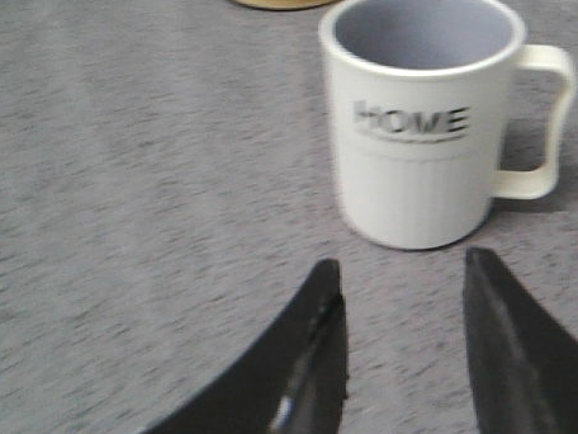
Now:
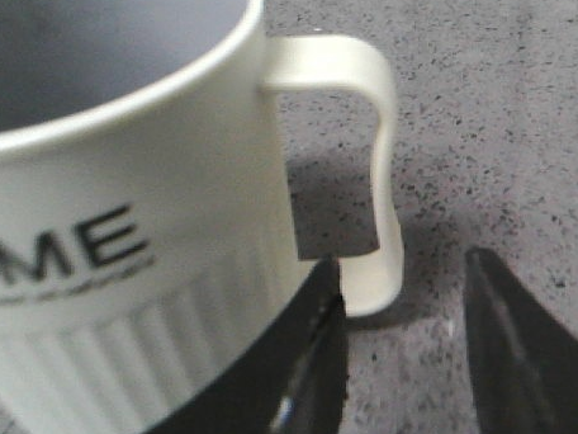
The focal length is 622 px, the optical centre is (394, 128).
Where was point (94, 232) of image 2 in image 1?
[455, 115]
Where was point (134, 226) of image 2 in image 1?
[467, 117]
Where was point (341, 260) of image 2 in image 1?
[517, 171]
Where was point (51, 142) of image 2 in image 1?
[456, 75]
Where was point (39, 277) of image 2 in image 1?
[427, 131]
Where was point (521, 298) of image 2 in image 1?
on the gripper
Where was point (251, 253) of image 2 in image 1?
[493, 145]
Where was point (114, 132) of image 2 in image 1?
[475, 74]
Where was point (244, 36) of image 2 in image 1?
[517, 42]
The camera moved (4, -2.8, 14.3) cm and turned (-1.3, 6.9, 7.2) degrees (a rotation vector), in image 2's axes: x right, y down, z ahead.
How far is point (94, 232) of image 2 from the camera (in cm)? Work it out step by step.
In image 1: (455, 115)
Lens distortion: small
With the camera's turn undone = (455, 115) rotated by (1.3, -6.9, -7.2) degrees = (377, 98)
Shift in x = 377 - 94 = 283 px
Pixels from centre = 377 - 394 = -17 px
Depth = (focal length * move right - pixels from centre * move ahead) / shift = (622 * 4 - (-17) * 14.3) / 283 = (2488 - (-243.1)) / 283 = 2731.1 / 283 = 9.7 cm
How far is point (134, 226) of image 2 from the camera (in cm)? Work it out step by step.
In image 1: (467, 117)
Lens distortion: small
With the camera's turn undone = (467, 117) rotated by (1.3, -6.9, -7.2) degrees = (389, 99)
Shift in x = 389 - 134 = 255 px
Pixels from centre = 389 - 394 = -5 px
Depth = (focal length * move right - pixels from centre * move ahead) / shift = (622 * 4 - (-5) * 14.3) / 255 = (2488 - (-71.5)) / 255 = 2559.5 / 255 = 10.0 cm
